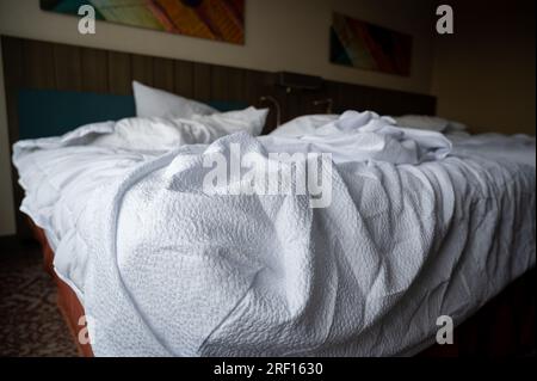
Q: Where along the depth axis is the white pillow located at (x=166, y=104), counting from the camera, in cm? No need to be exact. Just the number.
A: 280
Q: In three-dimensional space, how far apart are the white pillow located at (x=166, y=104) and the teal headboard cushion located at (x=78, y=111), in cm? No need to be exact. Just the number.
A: 53
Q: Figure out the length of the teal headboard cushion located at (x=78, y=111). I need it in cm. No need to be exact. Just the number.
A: 127
